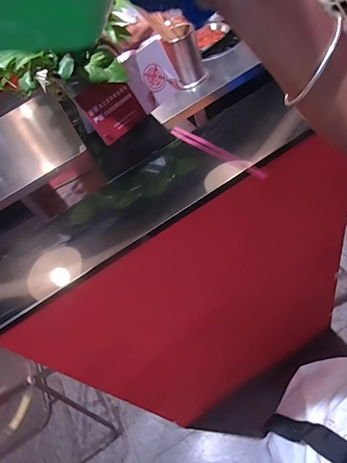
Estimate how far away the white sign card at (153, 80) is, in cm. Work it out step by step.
Edges: (130, 50), (159, 105)
True size ≈ 11.8 cm
Size in the image = sqrt((159 - 130)^2 + (105 - 50)^2) = 62 px
Focal length ≈ 330 px
Depth = focal length * true size / size in the image = 330 * 11.8 / 62 = 62.8 cm
